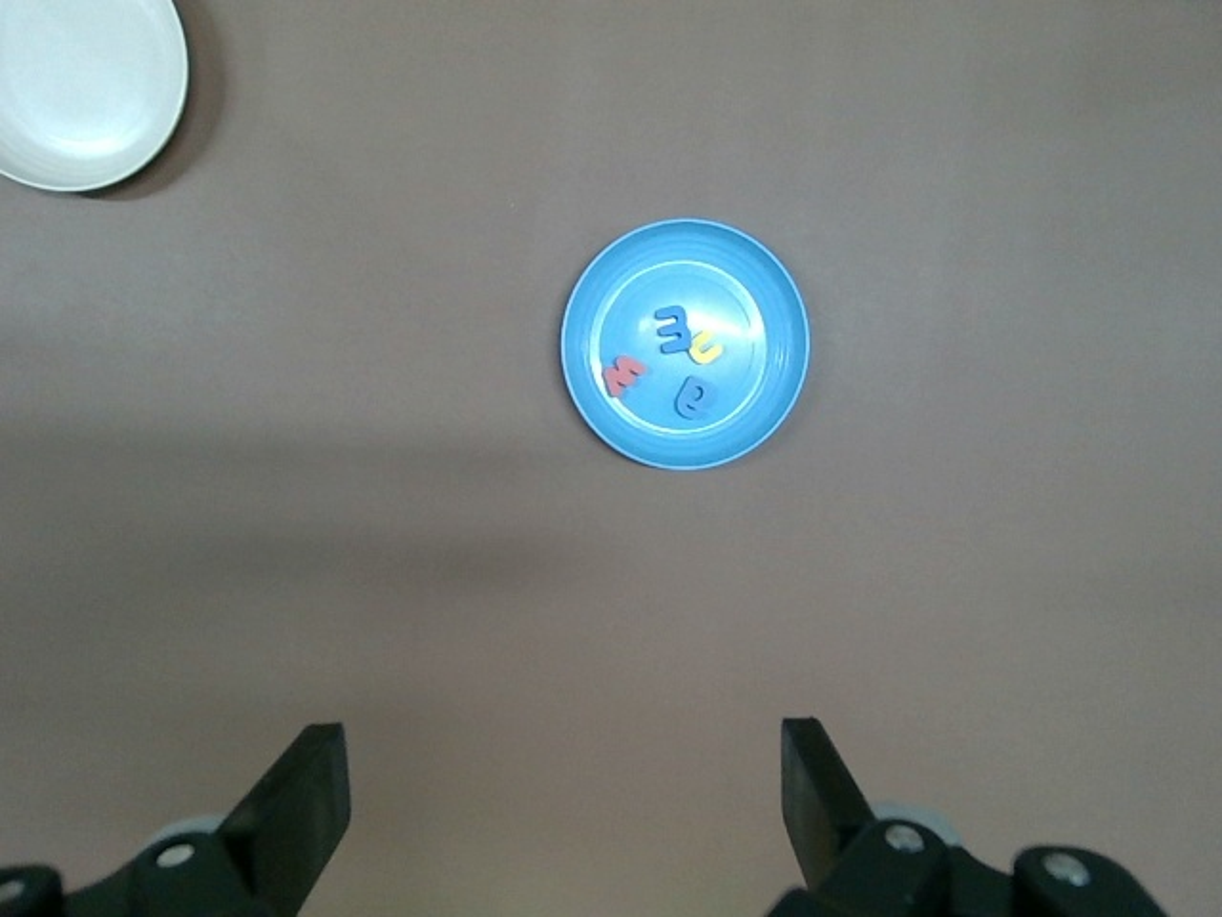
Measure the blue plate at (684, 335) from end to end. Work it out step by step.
Real span ≈ 19.6 cm
Opposite edges: (686, 220), (686, 469)
Span in pixels = 469 - 220 = 249 px
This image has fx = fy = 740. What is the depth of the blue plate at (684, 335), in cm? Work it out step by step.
Distance from the camera = focal length × real span / span in pixels = 740 × 19.6 / 249 = 58.2 cm
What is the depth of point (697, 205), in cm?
59.5
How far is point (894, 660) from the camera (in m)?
0.644
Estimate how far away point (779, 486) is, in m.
0.624
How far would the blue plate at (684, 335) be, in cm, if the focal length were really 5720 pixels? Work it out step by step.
Distance from the camera = focal length × real span / span in pixels = 5720 × 19.6 / 249 = 450.2 cm
